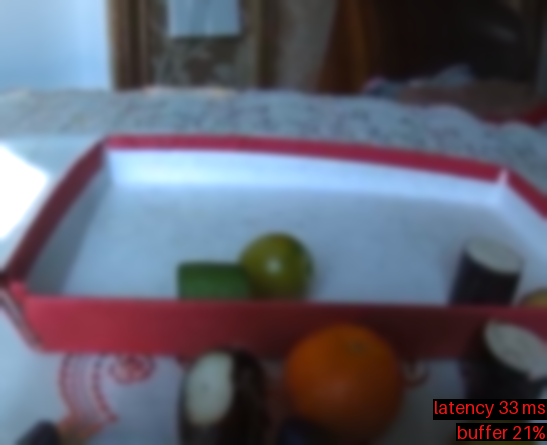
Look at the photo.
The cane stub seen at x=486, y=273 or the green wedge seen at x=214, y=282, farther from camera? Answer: the cane stub
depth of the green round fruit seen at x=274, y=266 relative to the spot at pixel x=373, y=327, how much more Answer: 2.9 centimetres
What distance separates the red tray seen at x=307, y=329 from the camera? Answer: 17.9 centimetres
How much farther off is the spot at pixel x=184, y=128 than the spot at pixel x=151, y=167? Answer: 14.8 centimetres
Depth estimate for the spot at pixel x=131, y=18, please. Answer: 80.8 centimetres
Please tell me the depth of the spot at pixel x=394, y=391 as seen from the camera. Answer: 15.8 centimetres
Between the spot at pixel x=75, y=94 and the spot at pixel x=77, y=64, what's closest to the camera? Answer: the spot at pixel x=75, y=94
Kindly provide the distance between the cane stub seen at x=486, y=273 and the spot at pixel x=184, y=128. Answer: 34.9 centimetres
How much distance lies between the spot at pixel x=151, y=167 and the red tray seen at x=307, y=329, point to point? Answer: 20.3 centimetres
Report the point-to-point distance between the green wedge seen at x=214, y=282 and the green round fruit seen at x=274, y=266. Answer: 3.7 centimetres
